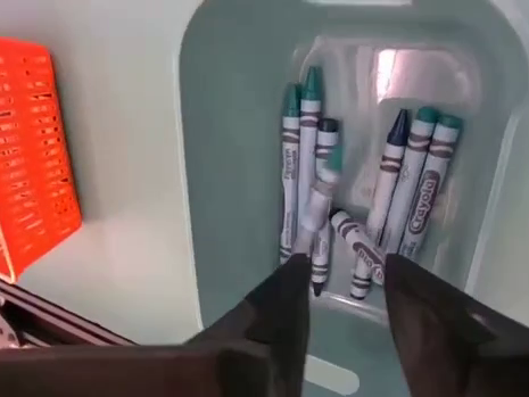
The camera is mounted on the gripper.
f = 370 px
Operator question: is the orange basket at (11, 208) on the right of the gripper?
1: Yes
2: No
2
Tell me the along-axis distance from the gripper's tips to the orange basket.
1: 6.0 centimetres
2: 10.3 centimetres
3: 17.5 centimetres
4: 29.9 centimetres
2
